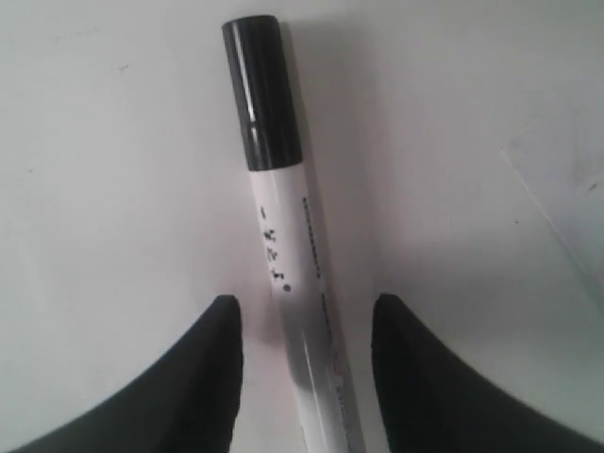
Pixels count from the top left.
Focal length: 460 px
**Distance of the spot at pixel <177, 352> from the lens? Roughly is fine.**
9 centimetres

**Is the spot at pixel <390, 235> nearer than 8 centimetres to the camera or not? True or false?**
false

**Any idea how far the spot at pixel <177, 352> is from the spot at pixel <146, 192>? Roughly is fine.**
5 centimetres

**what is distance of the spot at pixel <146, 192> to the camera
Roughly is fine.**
12 centimetres

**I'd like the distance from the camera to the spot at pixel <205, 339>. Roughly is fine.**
9 centimetres

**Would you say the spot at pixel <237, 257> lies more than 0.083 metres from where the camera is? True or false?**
true

